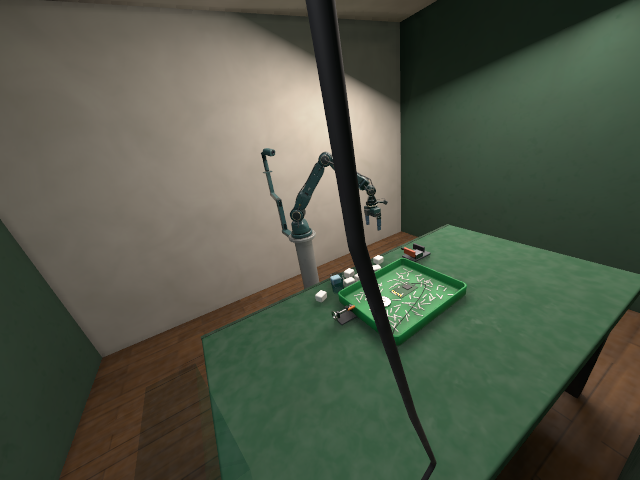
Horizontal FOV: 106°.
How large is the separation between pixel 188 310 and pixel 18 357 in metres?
1.078

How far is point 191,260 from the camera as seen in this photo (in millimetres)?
2216

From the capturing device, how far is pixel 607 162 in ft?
5.322

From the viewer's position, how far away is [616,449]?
1.096 m

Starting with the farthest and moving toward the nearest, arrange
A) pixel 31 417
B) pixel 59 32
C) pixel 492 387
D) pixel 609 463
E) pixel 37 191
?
pixel 37 191 → pixel 59 32 → pixel 31 417 → pixel 609 463 → pixel 492 387

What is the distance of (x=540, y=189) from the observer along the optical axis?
1977 mm

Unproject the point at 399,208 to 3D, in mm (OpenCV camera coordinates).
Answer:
(1119, -443, 3377)

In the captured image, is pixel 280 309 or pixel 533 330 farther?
pixel 280 309

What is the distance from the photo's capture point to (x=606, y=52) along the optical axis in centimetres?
148.3

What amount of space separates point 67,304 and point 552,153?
3923mm

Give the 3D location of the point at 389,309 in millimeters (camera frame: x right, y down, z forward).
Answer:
(301, 301, 1039)

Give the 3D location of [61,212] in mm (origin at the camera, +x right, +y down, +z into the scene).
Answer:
(-1824, -194, 1694)

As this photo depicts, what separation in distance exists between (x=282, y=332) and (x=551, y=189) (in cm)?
234.1

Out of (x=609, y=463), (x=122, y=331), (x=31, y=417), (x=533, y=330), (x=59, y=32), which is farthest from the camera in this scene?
(x=122, y=331)

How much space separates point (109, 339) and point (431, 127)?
12.215ft

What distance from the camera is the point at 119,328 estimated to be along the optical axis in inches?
82.20

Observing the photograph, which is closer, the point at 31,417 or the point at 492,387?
the point at 492,387

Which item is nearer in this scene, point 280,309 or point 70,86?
point 280,309

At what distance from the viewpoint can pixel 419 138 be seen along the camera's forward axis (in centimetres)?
278.5

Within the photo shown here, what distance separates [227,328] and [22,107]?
1896 mm

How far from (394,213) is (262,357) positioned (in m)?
2.868

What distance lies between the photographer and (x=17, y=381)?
4.206 ft

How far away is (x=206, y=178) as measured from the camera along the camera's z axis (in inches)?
81.84
